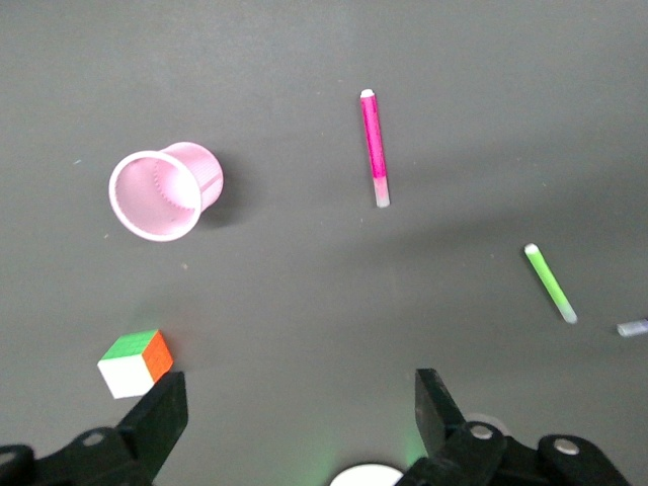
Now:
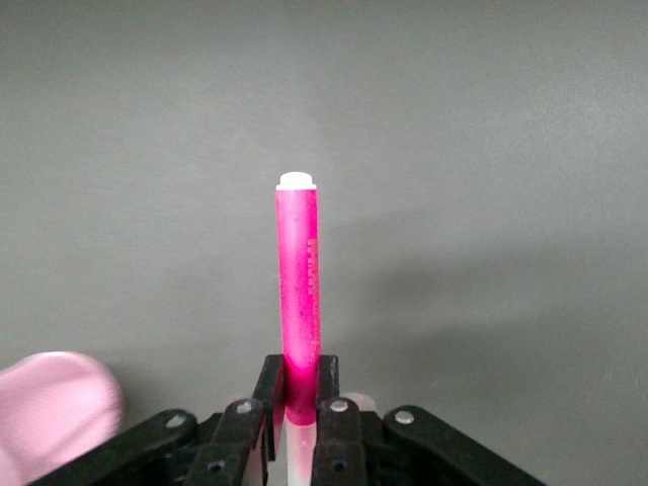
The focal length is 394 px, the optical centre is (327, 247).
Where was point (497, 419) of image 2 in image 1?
[451, 183]
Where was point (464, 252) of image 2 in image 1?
[439, 75]
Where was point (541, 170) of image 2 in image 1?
[495, 16]
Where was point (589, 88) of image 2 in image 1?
out of view
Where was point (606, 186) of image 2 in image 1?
[537, 28]
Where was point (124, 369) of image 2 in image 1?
[226, 151]
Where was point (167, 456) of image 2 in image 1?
on the gripper
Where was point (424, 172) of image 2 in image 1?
[418, 18]
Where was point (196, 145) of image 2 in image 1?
out of view
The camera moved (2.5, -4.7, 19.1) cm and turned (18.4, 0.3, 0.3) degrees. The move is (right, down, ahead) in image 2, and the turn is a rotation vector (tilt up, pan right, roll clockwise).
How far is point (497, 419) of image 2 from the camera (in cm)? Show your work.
Match in image 1: (451, 183)
Lens distortion: small
Corrected for the turn = (451, 183) rotated by (-18.4, -0.3, -0.3) degrees = (449, 310)
Parallax in y = 310 − 419 = -109 px
Pixels from centre = 310 − 247 = 63 px
Depth = (focal length × move down − pixels from centre × move ahead) / parallax = (394 × (-4.7) − 63 × 19.1) / (-109) = (-1851.8 − 1203.3) / (-109) = -3055.1 / (-109) = 28.0 cm
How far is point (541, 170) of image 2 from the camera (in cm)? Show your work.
Match in image 1: (495, 16)
Lens distortion: small
Corrected for the turn = (495, 16) rotated by (-18.4, -0.3, -0.3) degrees = (472, 163)
Parallax in x = 472 − 541 = -69 px
Pixels from centre = 472 − 327 = 145 px
Depth = (focal length × move right − pixels from centre × move ahead) / parallax = (394 × 2.5 − 145 × 19.1) / (-69) = (985 − 2769.5) / (-69) = -1784.5 / (-69) = 25.9 cm
